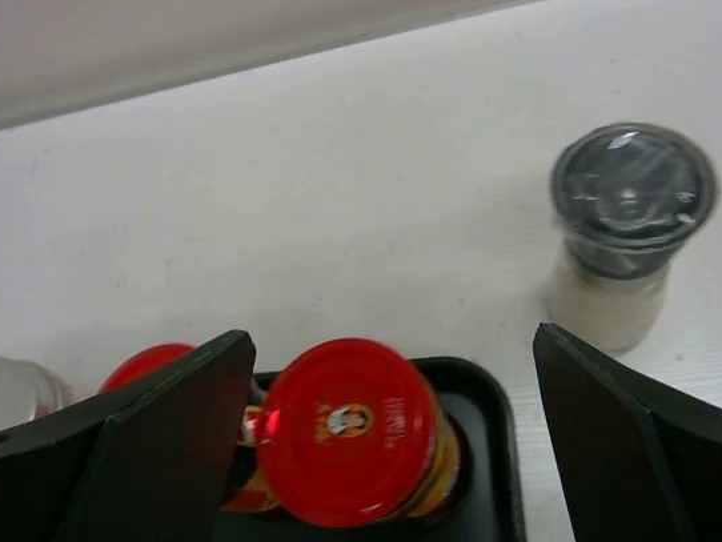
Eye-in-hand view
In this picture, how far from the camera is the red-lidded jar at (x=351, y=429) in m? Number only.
0.176
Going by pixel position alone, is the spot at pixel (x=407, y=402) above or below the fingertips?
below
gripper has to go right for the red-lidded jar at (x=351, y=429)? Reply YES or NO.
NO
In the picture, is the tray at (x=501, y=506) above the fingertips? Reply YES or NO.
NO
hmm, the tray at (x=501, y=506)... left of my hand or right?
right
